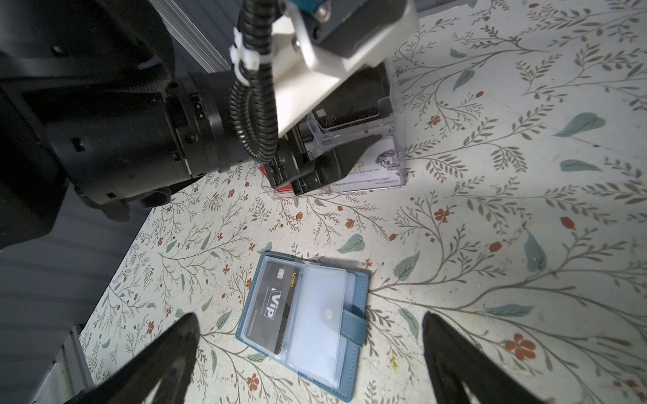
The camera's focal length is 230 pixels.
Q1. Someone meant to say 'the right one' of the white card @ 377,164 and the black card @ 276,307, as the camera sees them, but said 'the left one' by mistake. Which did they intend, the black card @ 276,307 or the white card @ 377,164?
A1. the white card

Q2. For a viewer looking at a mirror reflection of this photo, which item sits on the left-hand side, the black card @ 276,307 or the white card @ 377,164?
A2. the white card

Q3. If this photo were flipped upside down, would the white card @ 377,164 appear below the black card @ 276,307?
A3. yes

